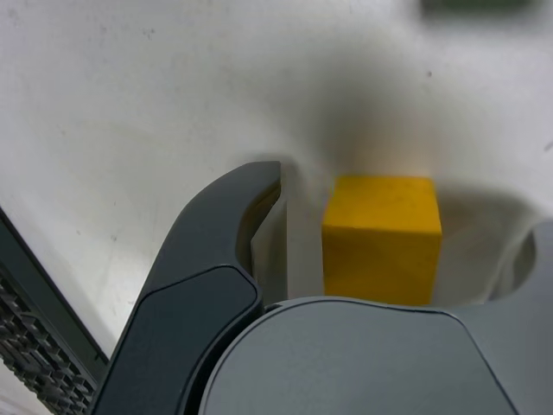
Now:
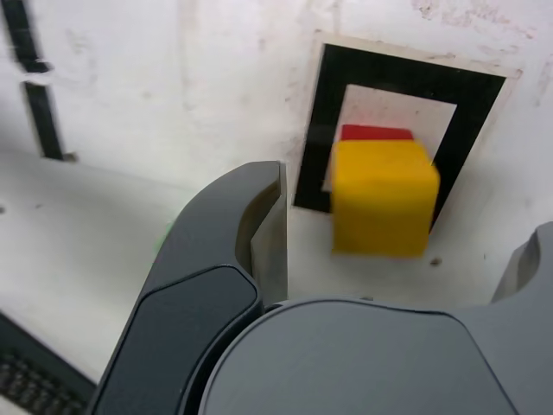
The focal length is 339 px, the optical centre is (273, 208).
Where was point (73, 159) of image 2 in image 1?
out of view
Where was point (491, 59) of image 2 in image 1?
out of view
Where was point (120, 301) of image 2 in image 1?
[118, 63]
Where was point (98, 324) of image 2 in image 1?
[50, 115]
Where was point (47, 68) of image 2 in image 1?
out of view
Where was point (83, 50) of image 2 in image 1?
out of view
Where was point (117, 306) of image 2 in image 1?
[107, 77]
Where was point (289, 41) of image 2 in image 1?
out of view
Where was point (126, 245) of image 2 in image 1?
out of view
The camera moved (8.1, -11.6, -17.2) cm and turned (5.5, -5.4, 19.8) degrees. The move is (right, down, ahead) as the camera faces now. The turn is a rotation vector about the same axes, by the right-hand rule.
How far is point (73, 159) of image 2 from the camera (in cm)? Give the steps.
In image 1: out of view, so can't triangulate
Depth ≈ 24.6 cm
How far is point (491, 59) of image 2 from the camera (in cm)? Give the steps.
In image 1: out of view, so can't triangulate
Depth ≈ 17.0 cm
